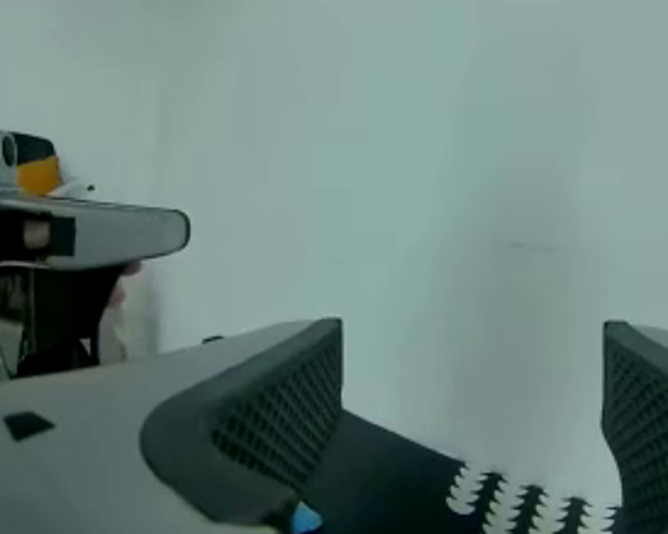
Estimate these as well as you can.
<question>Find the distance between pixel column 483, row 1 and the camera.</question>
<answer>Roughly 44.3 cm from the viewpoint.</answer>
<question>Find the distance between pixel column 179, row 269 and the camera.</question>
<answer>Roughly 127.1 cm from the viewpoint.</answer>
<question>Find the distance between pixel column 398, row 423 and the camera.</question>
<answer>Roughly 67.5 cm from the viewpoint.</answer>
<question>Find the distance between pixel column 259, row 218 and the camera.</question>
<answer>Roughly 91.5 cm from the viewpoint.</answer>
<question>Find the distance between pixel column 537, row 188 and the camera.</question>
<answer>Roughly 44.0 cm from the viewpoint.</answer>
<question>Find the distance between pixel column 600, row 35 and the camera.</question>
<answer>Roughly 32.9 cm from the viewpoint.</answer>
